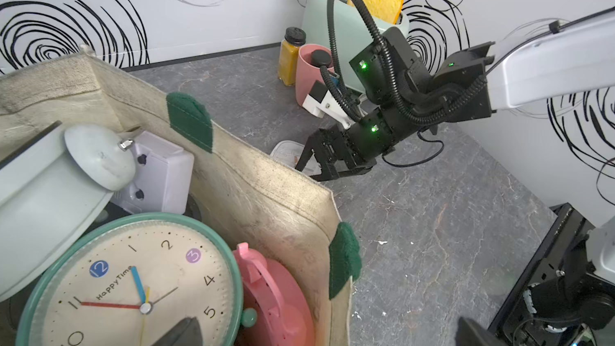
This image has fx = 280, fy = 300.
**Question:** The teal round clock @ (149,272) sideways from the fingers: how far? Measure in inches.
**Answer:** Left 5.0 inches

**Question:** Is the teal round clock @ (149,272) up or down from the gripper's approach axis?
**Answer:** Down

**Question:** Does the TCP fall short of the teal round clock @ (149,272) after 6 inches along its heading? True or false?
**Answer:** False

